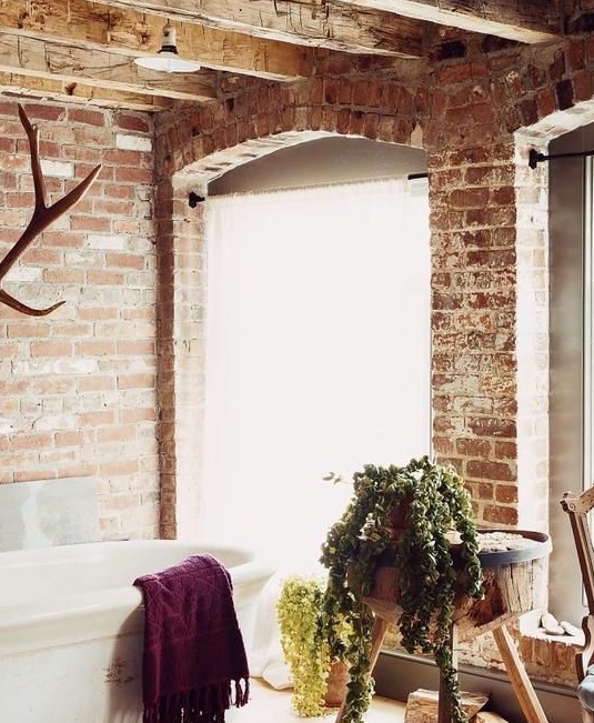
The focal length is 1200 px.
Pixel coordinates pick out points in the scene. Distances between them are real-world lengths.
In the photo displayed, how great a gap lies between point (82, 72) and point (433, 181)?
148cm

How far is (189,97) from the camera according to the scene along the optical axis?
528cm

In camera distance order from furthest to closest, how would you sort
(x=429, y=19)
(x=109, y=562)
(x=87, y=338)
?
1. (x=87, y=338)
2. (x=109, y=562)
3. (x=429, y=19)

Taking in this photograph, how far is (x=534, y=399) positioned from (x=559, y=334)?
10.3 inches

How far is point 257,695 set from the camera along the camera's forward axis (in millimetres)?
4909

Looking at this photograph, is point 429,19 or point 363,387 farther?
point 363,387

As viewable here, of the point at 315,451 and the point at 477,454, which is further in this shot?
the point at 315,451

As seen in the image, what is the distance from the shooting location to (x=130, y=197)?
5696mm

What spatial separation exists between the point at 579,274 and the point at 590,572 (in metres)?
1.21

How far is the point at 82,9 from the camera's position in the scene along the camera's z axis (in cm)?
428

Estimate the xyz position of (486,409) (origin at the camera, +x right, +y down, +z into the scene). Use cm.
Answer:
(69, 17, 435)

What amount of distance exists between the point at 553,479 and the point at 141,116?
2.69 meters

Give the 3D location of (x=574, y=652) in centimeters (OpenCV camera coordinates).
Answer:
(97, 102, 417)

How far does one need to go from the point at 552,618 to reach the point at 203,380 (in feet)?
7.20

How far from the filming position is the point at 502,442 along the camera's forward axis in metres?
4.31

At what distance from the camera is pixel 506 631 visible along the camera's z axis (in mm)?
4045

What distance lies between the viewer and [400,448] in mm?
4885

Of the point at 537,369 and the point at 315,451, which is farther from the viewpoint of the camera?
the point at 315,451

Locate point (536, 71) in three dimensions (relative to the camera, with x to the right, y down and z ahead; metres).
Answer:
(0.85, -1.03, 4.23)

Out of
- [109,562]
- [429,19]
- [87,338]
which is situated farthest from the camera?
[87,338]

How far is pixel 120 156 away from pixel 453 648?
305cm

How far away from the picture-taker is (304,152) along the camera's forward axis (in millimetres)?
5336

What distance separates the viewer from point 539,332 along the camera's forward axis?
437cm
